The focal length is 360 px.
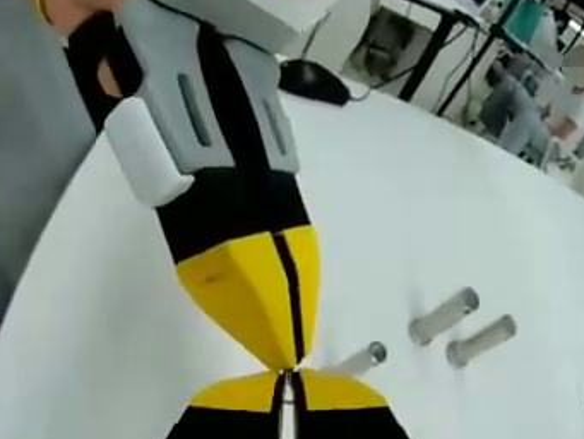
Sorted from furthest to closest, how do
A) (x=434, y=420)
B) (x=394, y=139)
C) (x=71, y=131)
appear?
1. (x=394, y=139)
2. (x=71, y=131)
3. (x=434, y=420)

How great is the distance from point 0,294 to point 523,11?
203.5 centimetres

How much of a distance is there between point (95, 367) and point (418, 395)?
0.228 meters

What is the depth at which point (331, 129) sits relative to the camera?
1.386ft

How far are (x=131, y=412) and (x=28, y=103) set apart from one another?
0.757 feet

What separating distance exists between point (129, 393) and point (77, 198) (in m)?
0.153

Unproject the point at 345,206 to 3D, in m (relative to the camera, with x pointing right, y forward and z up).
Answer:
(0.051, 0.345, 0.012)

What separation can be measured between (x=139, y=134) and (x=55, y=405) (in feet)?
0.572

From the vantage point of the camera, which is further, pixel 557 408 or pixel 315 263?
pixel 557 408

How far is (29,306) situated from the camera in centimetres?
18.4

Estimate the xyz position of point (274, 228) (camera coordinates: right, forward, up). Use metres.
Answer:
(-0.006, 0.126, -0.003)

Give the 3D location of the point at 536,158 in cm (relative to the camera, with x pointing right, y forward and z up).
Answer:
(144.2, 176.5, 34.6)

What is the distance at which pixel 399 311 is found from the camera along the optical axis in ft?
0.951

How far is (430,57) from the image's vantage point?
76.4 centimetres

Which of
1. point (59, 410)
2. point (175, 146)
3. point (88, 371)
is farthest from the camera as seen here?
point (88, 371)

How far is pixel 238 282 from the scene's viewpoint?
0.100 meters

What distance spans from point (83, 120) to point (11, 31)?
113mm

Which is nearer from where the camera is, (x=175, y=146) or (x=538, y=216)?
(x=175, y=146)

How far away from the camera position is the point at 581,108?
5.012 feet

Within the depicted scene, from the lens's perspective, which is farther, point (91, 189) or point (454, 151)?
point (454, 151)

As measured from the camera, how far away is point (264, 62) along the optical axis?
0.148 metres

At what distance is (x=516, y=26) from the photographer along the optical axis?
1356mm

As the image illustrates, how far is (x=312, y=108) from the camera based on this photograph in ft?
1.438
